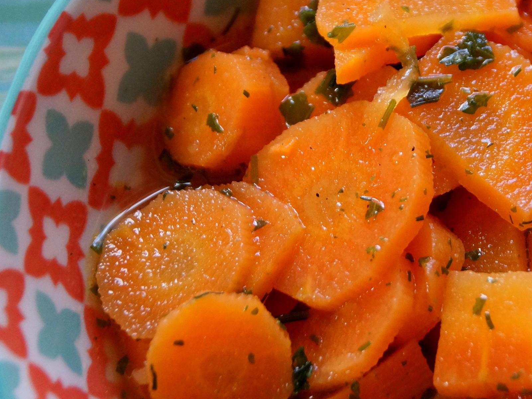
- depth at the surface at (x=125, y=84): 155 mm.
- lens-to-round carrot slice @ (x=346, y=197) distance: 146 mm.
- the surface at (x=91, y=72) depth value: 150 mm.
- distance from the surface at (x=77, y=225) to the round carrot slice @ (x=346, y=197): 43 mm.
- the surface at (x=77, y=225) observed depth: 149 mm.
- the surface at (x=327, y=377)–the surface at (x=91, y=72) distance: 59 mm.
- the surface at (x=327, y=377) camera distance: 138 mm.
